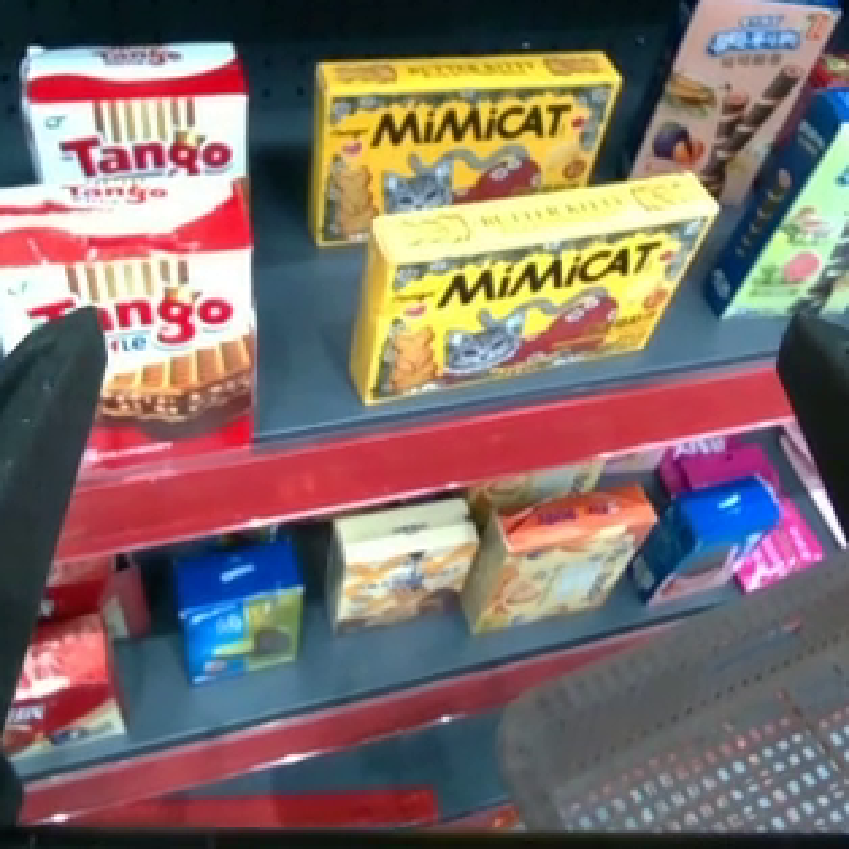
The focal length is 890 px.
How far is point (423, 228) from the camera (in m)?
0.403
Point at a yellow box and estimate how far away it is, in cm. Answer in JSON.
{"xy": [447, 131], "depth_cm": 51.4}
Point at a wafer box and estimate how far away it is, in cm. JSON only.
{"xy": [133, 244], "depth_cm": 33.5}
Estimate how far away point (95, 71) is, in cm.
40.8
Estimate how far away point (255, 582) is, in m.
0.713
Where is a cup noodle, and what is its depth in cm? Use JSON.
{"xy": [133, 109], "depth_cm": 40.5}
